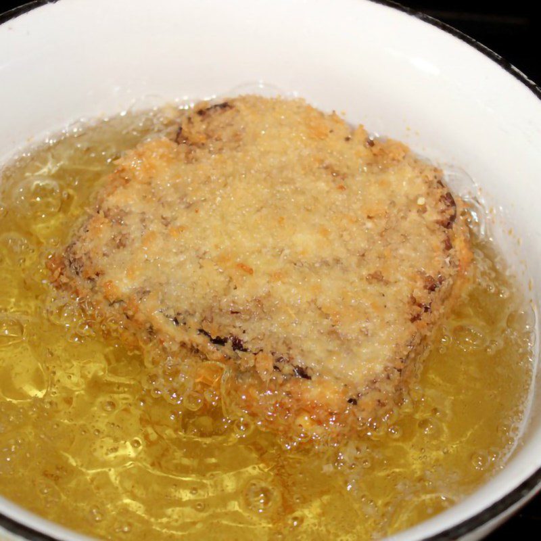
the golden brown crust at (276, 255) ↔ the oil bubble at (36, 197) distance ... 76 millimetres.
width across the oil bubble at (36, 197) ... 15 millimetres.
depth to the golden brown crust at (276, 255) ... 272 millimetres.
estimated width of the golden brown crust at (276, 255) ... 92 millimetres.
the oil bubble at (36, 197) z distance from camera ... 305 millimetres.
